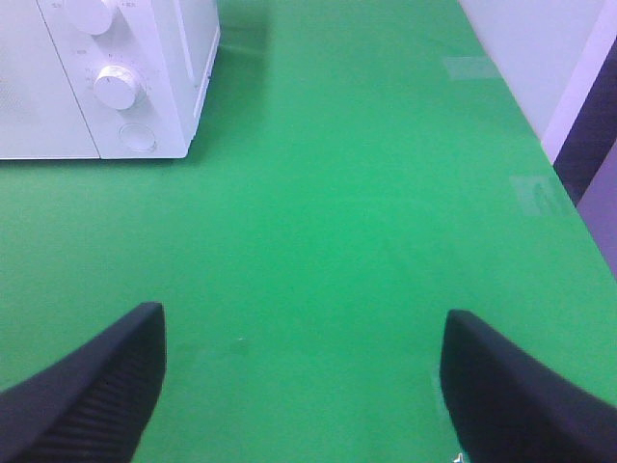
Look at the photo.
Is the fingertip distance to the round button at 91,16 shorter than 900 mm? yes
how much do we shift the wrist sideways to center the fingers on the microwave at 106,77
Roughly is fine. 169 mm to the left
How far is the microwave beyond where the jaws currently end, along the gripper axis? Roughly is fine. 340 mm
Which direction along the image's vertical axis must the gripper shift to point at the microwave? up
